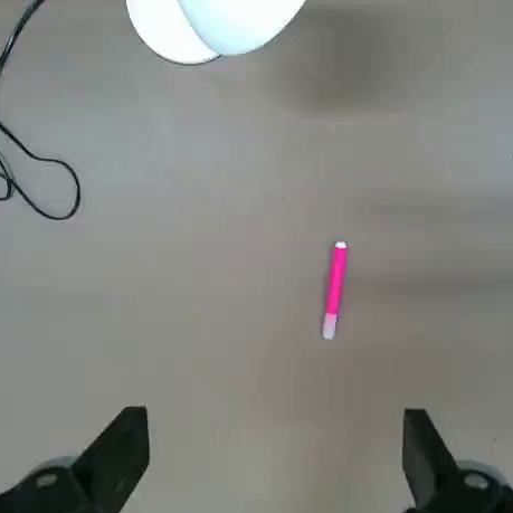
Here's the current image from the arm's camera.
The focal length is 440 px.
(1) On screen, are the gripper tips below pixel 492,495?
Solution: No.
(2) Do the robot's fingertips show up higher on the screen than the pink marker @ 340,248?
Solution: No.
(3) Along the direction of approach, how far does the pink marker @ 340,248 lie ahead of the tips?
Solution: Looks like 423 mm.
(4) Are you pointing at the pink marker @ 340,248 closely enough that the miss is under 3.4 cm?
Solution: No
